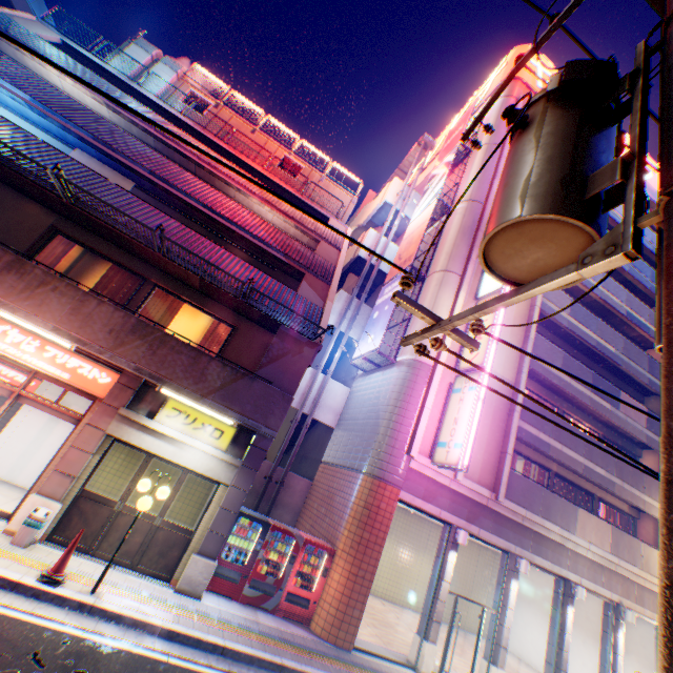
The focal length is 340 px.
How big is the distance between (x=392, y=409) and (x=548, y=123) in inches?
415

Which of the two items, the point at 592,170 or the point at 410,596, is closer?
the point at 592,170

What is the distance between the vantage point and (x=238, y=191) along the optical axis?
1545 cm

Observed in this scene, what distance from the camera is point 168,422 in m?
9.19

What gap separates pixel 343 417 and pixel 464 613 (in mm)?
13873

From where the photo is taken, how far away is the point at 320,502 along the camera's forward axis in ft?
43.7

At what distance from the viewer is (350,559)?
10.2 m

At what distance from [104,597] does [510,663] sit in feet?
61.9

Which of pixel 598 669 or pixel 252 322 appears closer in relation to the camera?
pixel 252 322

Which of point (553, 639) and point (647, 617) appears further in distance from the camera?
point (647, 617)

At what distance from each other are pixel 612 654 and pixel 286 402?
1633cm

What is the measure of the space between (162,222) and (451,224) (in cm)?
1253

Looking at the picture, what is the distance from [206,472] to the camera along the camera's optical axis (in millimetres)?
9203

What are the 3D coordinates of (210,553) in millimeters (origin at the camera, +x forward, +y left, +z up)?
(8812, 3291, -5687)

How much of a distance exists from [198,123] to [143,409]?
15.8 meters

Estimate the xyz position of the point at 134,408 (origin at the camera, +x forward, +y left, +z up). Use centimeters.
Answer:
(911, 548, -195)

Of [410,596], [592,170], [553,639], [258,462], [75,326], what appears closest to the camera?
[592,170]

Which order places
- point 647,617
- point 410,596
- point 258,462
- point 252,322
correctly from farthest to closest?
point 410,596 > point 647,617 > point 252,322 > point 258,462

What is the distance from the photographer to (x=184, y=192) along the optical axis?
1224 cm

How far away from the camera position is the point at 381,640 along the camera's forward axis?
37.1ft

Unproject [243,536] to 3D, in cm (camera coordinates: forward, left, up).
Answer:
(1034, 286, -615)

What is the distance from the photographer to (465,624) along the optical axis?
18.7m

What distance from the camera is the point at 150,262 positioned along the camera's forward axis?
10273 mm
